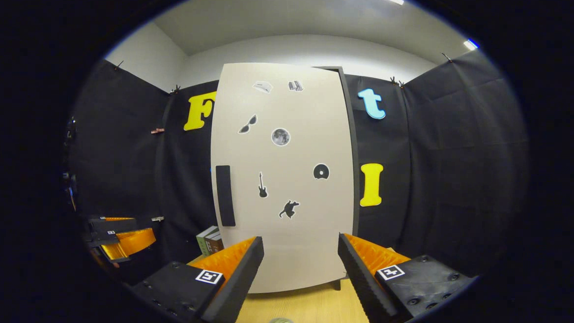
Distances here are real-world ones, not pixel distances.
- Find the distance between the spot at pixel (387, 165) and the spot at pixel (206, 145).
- 119.4 cm.
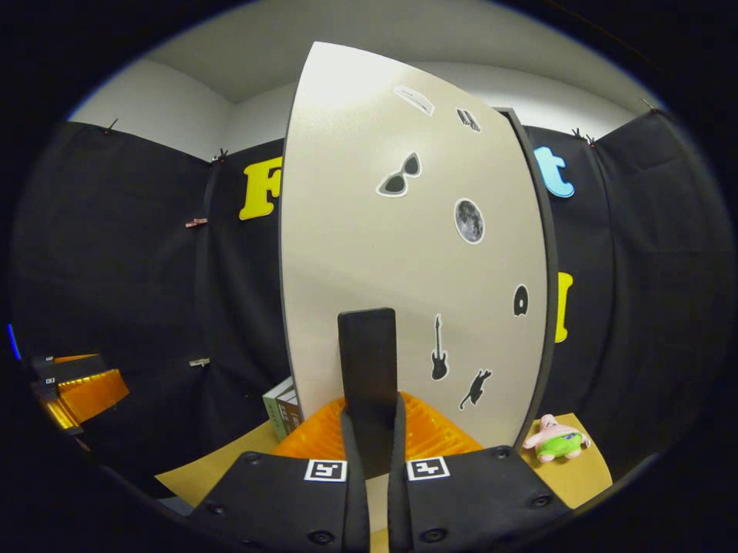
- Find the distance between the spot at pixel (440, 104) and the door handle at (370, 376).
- 24.6 cm.
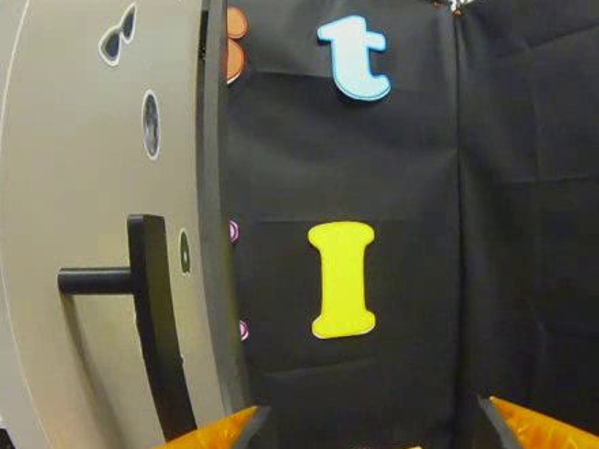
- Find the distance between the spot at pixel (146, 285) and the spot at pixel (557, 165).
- 98.9 cm.
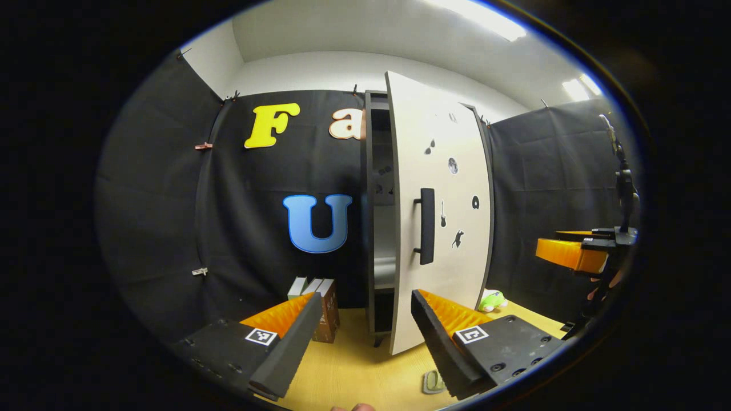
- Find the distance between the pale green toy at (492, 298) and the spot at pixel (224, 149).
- 152.8 cm.
